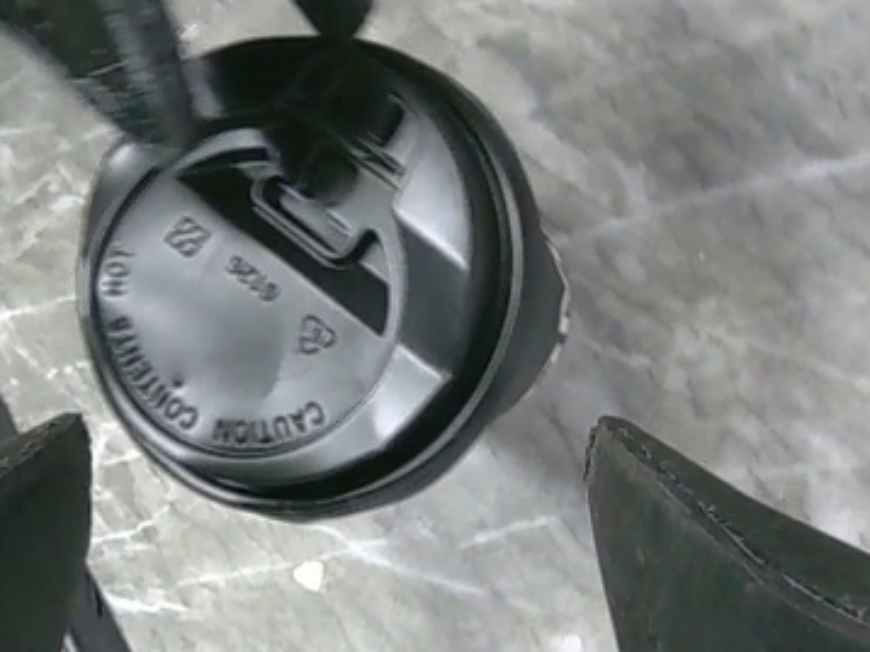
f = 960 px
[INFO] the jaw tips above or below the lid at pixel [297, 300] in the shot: below
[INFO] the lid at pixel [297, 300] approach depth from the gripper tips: 24 mm
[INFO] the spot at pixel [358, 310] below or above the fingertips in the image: above
